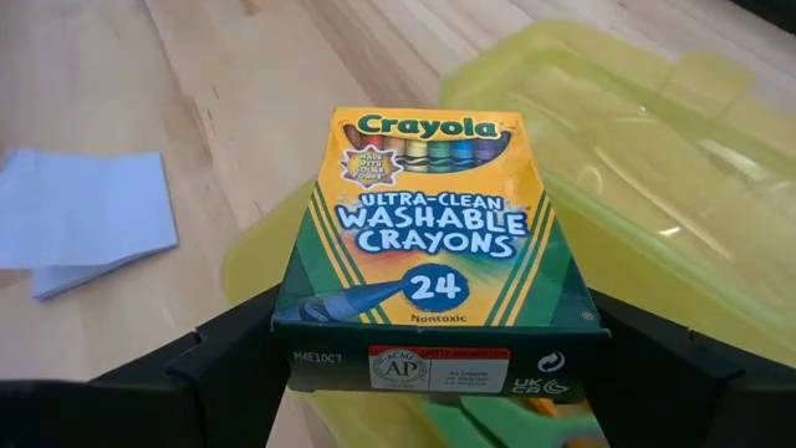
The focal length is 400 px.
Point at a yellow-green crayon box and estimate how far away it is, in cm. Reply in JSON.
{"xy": [435, 303], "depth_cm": 8.0}
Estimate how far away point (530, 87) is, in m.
0.273
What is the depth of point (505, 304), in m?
0.079
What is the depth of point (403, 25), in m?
0.315
